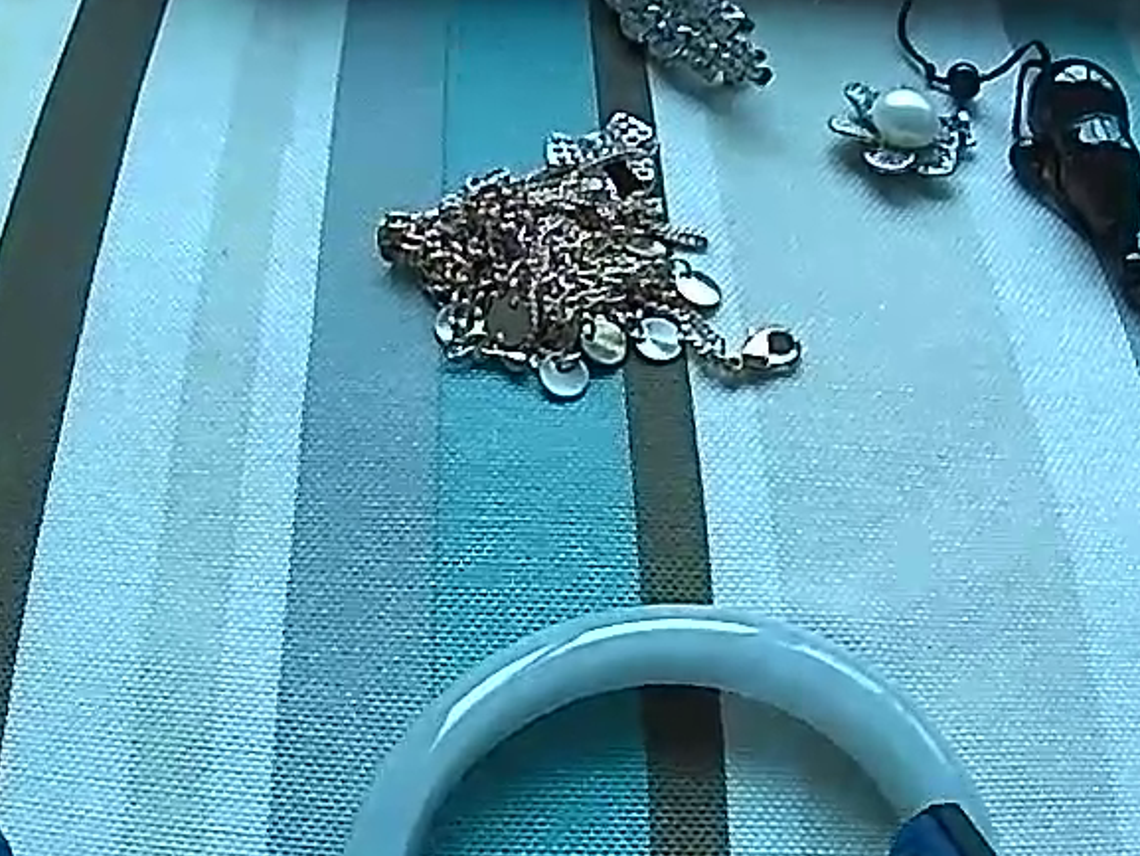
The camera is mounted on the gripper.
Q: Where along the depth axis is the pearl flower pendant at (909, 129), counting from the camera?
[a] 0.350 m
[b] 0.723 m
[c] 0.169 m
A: [c] 0.169 m
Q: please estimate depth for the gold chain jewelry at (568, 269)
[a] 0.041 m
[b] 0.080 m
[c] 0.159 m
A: [c] 0.159 m
